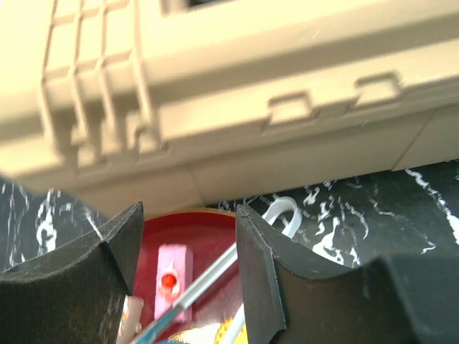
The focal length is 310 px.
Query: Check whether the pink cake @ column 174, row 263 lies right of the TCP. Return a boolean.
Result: False
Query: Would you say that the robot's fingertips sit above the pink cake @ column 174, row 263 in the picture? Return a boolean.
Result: True
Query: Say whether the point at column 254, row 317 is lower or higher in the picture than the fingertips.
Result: Lower
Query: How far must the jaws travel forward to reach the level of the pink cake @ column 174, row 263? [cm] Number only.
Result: 4.1
